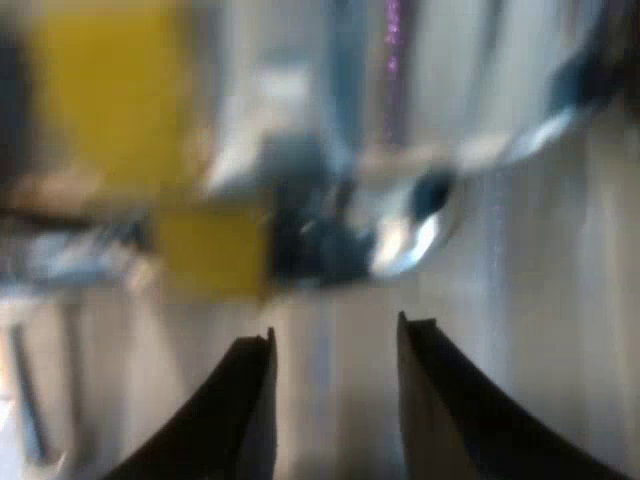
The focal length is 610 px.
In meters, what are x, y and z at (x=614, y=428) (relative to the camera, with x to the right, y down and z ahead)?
(0.107, 0.067, 0.231)

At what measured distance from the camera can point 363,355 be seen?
24.1 centimetres

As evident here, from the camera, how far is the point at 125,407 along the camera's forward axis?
25.8 cm

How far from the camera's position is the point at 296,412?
0.24 meters

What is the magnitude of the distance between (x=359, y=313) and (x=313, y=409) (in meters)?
0.04

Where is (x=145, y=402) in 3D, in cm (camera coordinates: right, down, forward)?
(-7.7, 6.3, 25.7)

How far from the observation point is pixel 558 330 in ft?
0.76

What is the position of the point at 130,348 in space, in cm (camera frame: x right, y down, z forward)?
(-8.3, 4.1, 25.6)

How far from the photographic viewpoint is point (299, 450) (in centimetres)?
24.4

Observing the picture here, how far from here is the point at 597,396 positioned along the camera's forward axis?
23.3cm

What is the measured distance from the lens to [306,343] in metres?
0.24

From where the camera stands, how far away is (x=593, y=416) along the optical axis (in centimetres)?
23.3

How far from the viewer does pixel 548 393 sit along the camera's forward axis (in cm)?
23.5
